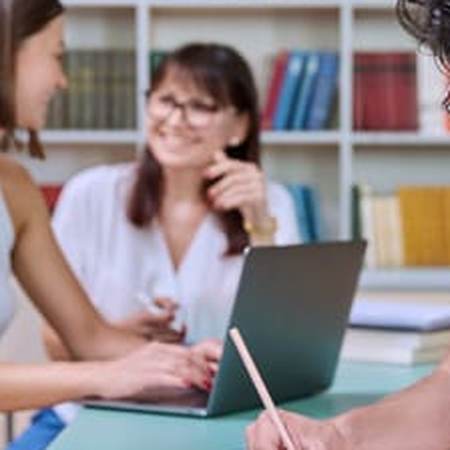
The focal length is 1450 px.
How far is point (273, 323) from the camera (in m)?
1.936
